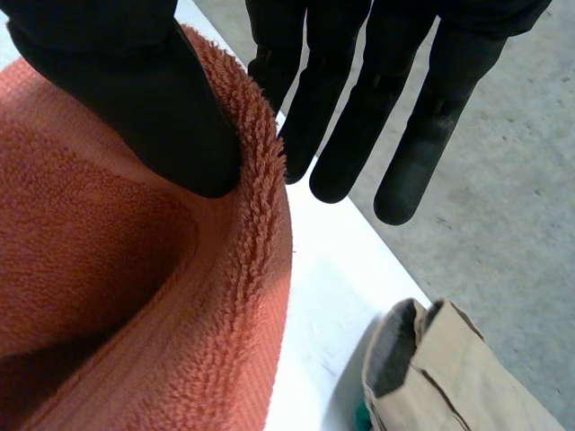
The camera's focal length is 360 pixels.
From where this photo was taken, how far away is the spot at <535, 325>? 0.614 m
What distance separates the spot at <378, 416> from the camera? 0.245 m
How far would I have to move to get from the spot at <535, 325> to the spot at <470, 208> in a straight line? 0.235 m
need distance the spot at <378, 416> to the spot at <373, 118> 0.215 m
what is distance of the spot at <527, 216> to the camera 0.585 m
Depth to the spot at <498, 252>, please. 0.615 m
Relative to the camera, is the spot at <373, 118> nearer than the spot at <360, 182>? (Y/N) Y
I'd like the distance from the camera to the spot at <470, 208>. 0.618 m
